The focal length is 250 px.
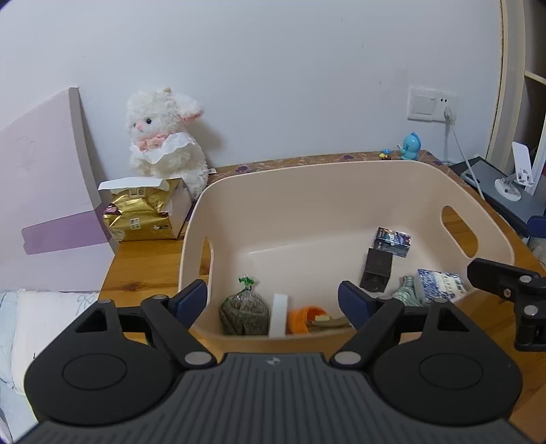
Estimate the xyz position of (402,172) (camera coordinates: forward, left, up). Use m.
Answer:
(0.302, -0.169, 0.067)

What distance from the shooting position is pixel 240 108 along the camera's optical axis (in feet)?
1.659

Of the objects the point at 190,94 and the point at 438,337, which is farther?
the point at 190,94

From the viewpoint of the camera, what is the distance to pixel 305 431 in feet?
0.119

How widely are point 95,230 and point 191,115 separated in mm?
368

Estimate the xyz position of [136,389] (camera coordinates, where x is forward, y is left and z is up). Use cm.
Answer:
(4.3, 3.2, -3.8)

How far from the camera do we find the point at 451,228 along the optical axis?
0.357m

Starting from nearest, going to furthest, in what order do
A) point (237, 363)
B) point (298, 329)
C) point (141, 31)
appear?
point (237, 363) → point (298, 329) → point (141, 31)

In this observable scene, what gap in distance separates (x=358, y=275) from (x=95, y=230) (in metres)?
0.580

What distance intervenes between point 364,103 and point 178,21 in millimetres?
450

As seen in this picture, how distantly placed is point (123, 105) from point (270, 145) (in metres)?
0.357

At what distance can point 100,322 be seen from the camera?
0.077 meters

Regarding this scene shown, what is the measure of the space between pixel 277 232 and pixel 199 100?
34.7 cm

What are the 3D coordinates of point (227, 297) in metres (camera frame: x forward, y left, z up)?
(0.282, 0.054, -0.085)

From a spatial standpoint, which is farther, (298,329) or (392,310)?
(298,329)

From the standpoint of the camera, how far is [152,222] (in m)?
0.371

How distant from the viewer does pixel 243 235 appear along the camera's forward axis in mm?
332

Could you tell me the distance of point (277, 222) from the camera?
33.0cm

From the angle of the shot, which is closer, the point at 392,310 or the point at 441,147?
the point at 392,310

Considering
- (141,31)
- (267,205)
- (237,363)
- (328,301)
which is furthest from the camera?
(141,31)

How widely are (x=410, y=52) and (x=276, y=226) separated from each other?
533mm

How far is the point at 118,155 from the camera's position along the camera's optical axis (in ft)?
1.713

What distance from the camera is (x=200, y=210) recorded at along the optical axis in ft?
0.830
